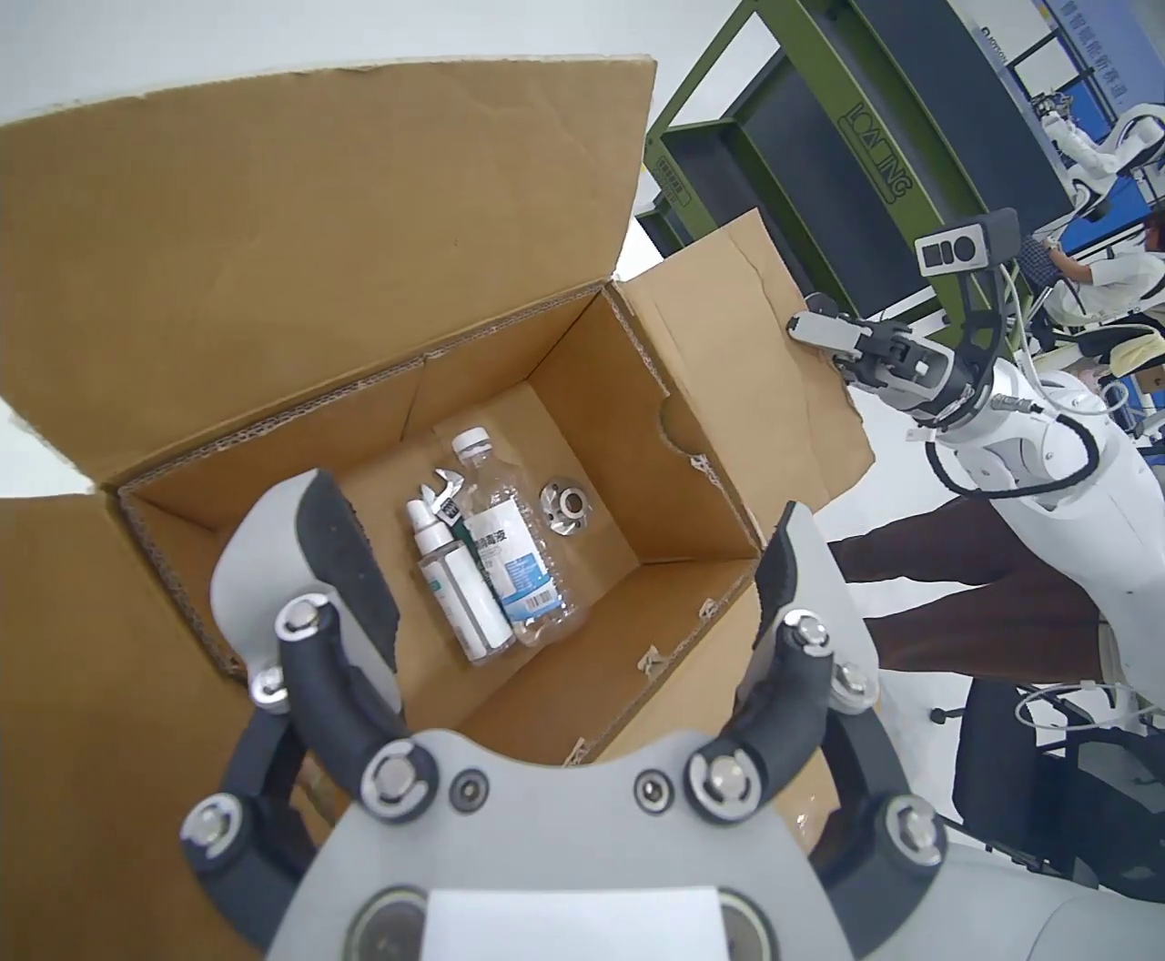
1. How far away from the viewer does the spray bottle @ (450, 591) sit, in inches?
13.1 inches
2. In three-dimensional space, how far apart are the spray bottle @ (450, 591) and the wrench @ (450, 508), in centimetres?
7.4 centimetres
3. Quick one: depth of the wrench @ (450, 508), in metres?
0.370 metres
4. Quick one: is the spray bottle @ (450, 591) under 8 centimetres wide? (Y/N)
Y
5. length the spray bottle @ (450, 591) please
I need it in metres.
0.136 metres
